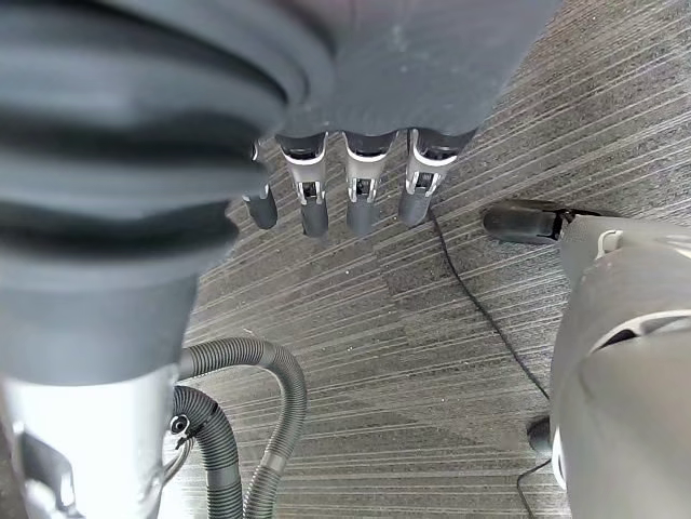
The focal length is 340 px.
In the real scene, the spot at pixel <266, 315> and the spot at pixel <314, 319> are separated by 143 millimetres, point to point.
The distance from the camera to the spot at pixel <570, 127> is 508 millimetres.
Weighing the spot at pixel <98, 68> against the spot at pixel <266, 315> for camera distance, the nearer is the spot at pixel <98, 68>.
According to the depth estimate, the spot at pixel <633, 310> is 159 millimetres from the camera.
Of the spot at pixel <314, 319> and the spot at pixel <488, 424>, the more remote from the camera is the spot at pixel <314, 319>.
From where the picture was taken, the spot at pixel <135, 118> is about 44 millimetres away.
